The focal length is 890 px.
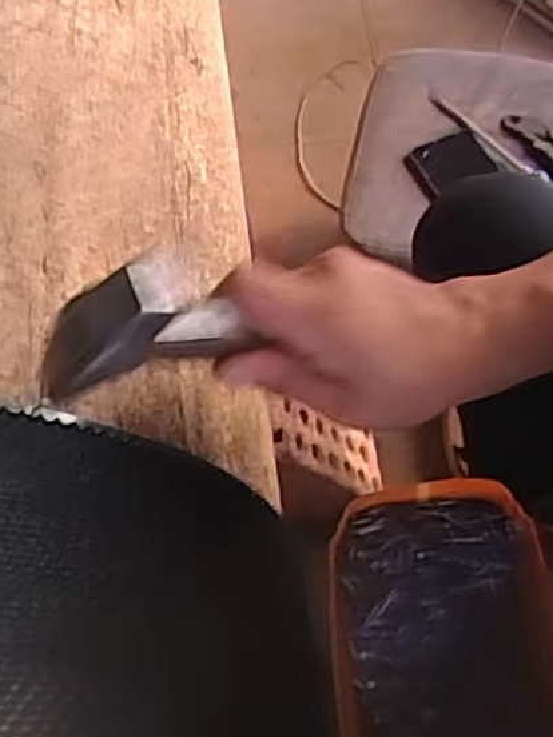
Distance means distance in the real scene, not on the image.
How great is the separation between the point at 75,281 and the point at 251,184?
2.395ft

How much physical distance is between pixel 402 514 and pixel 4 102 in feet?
1.067

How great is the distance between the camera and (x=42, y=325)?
39.8cm

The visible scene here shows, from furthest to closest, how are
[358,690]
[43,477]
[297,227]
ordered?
[297,227] → [358,690] → [43,477]

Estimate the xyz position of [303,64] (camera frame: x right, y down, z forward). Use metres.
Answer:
(0.038, -0.430, 1.217)

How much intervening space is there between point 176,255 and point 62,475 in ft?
0.544

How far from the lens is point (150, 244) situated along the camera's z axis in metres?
0.477

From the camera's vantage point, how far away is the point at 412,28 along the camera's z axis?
1.226m

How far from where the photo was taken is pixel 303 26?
1.241 meters

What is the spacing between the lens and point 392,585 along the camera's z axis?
0.530m

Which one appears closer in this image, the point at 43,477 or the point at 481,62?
the point at 43,477

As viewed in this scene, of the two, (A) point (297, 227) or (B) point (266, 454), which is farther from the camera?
(A) point (297, 227)

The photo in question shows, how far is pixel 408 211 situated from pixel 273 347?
1.663 feet

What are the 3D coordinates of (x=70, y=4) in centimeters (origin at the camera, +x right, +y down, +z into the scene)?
(-11.9, -21.0, 50.0)

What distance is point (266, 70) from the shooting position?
1.222 m

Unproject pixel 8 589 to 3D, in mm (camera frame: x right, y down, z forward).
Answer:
(-97, 79, 340)

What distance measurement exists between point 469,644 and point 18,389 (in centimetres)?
29.9

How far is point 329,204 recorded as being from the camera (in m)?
1.123

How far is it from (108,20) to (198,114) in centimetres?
8.7

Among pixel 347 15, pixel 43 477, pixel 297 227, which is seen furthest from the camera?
pixel 347 15

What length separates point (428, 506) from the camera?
0.549 meters

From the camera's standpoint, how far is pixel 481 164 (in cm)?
86.5

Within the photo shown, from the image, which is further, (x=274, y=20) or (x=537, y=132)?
(x=274, y=20)
